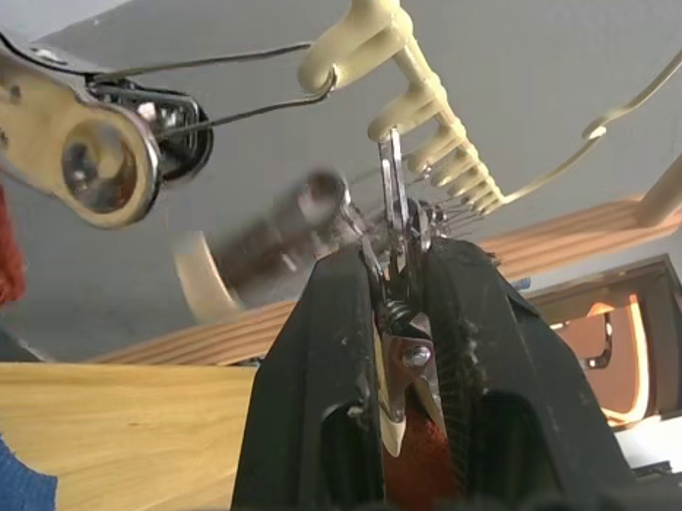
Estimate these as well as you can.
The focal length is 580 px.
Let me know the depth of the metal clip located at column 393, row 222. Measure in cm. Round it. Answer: around 11 centimeters
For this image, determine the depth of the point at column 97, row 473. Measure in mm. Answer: around 376 millimeters
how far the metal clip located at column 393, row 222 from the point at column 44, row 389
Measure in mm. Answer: around 320 millimeters
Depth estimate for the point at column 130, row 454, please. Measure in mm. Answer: around 409 millimeters
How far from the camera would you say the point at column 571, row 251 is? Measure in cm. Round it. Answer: around 51 centimeters
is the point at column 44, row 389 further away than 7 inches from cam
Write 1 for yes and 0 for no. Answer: 1
